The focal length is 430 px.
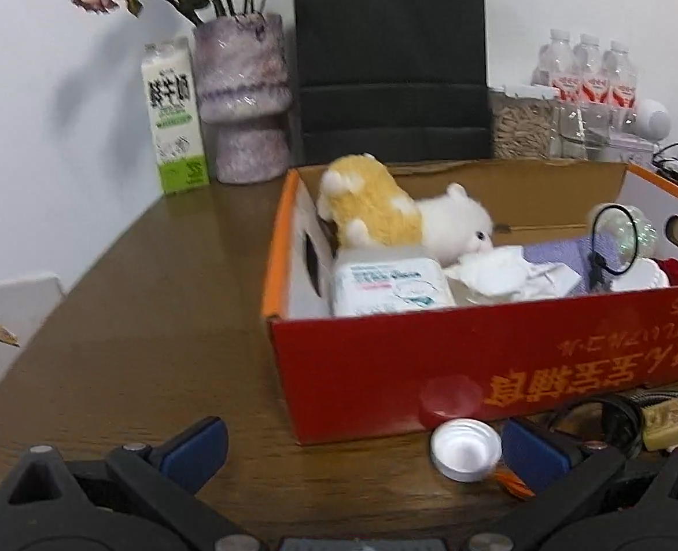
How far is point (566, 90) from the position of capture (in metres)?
0.57

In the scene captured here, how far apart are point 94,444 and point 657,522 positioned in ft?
0.81

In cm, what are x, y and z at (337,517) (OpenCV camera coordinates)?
(-0.2, 9.8, 15.7)

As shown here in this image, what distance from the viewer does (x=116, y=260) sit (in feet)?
1.35

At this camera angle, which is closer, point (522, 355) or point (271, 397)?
point (522, 355)

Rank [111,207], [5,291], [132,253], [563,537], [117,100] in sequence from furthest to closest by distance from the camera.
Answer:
[5,291], [111,207], [117,100], [132,253], [563,537]

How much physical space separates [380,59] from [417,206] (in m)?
0.32

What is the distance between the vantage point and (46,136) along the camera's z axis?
2.146 feet

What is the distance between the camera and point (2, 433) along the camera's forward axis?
0.20 meters

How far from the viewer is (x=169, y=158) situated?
0.59m

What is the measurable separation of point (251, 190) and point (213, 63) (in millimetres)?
185

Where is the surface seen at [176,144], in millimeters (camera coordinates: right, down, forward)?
(-238, -193, 583)

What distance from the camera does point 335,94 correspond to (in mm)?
543

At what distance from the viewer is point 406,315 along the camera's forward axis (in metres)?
0.15

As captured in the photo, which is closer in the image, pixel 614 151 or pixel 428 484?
pixel 428 484

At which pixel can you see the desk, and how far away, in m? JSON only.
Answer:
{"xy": [148, 332], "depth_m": 0.290}

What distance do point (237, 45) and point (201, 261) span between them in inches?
12.14

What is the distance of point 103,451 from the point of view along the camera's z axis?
19.3 cm
